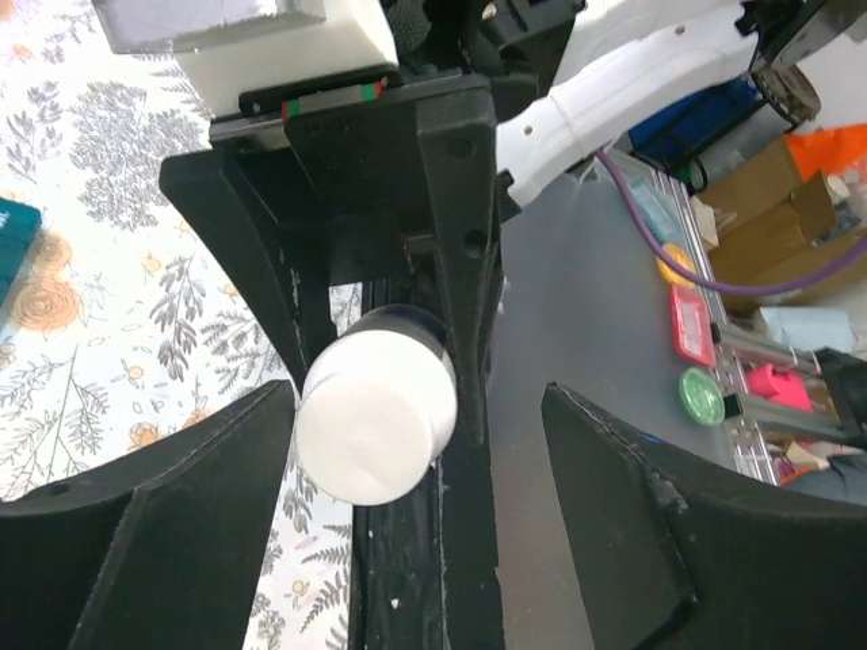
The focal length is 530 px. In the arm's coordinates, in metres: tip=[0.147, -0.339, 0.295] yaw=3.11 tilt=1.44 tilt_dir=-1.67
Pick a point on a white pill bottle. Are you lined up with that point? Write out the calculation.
White pill bottle: at (377, 412)
Going straight down, the gripper lands at: (418, 394)
Offset right in the picture ≈ -0.012 m
Offset up in the picture ≈ -0.007 m
Picture right, in the arm's axes = (cos(yaw), sin(yaw)) = (cos(3.11), sin(3.11)) = (-1.000, 0.032)
Picture up, in the arm's axes = (-sin(yaw), cos(yaw)) = (-0.032, -1.000)
Move = offset right × picture right + offset up × picture up = -0.012 × (-1.000, 0.032) + (-0.007) × (-0.032, -1.000) = (0.012, 0.007) m
Target = tip + move = (0.147, -0.339) + (0.012, 0.007) = (0.159, -0.332) m
Distance to move = √(0.012² + 0.007²) = 0.014 m
Lined up (within 0.02 m)? 0.014 < 0.02, so yes
